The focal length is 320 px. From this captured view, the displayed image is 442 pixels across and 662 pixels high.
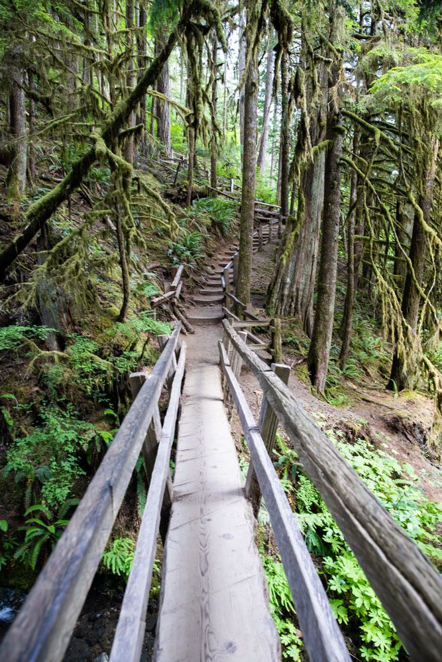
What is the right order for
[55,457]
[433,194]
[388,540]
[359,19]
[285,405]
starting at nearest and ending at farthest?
[388,540], [285,405], [55,457], [433,194], [359,19]

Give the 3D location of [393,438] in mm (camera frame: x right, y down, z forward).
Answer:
(3945, 2466, 7430)

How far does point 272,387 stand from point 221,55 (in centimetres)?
5087

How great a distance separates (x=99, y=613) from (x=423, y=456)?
22.2 ft

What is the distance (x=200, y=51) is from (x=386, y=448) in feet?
25.1

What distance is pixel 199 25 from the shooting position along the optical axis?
4.06 meters

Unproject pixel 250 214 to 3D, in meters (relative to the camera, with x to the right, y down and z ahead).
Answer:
(0.95, -3.72, 10.38)

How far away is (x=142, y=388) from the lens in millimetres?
2451

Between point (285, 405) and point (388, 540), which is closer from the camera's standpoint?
point (388, 540)

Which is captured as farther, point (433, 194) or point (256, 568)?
point (433, 194)

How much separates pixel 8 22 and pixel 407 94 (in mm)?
7632

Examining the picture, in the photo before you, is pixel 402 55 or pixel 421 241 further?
pixel 421 241

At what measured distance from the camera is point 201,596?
2143 mm

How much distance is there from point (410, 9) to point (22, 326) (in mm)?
10123

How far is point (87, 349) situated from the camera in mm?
5934

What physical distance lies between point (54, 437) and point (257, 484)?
3206 millimetres

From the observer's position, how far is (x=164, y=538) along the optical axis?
3148 millimetres

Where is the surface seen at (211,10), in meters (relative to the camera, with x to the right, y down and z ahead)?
(-0.12, -3.87, 3.92)

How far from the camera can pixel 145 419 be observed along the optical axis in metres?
2.05

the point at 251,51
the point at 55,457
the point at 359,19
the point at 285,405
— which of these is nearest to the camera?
the point at 285,405

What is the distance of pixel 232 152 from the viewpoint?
30922 millimetres

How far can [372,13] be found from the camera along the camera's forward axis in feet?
24.9

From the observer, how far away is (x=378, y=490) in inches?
186
